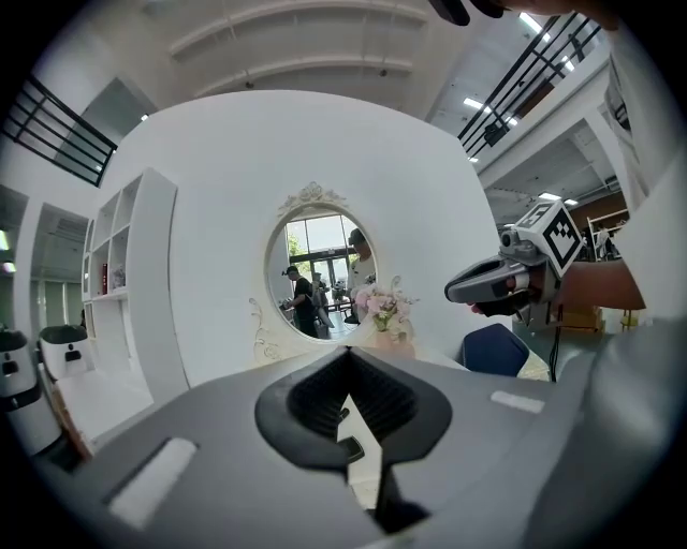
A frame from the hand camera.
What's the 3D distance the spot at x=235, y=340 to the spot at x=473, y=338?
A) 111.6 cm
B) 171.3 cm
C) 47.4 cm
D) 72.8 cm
A) 111.6 cm
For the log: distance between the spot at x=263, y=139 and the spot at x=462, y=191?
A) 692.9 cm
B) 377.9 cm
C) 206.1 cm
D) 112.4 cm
D) 112.4 cm
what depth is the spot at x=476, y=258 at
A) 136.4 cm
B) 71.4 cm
B) 71.4 cm
